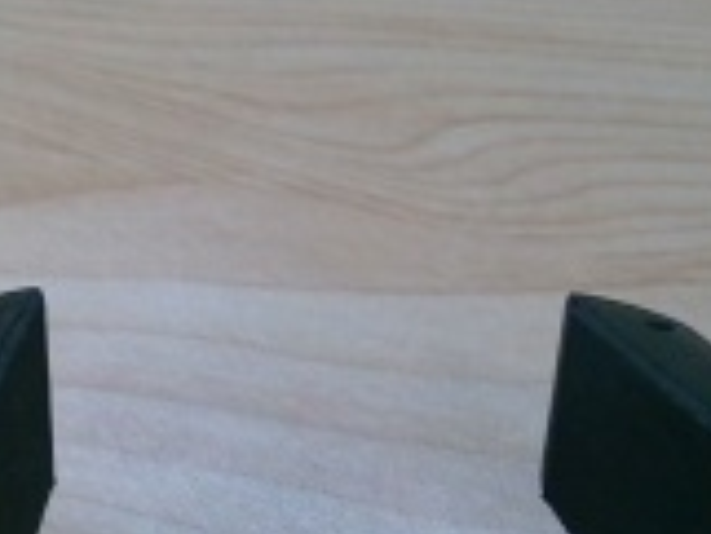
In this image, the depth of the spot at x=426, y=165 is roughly 16.9 centimeters.
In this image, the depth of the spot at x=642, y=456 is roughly 8.8 centimeters.
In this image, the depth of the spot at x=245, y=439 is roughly 13.5 centimeters.
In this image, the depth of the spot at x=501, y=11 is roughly 19.6 centimeters.
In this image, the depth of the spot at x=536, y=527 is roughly 12.6 centimeters.
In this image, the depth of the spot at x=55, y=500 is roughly 12.8 centimeters.
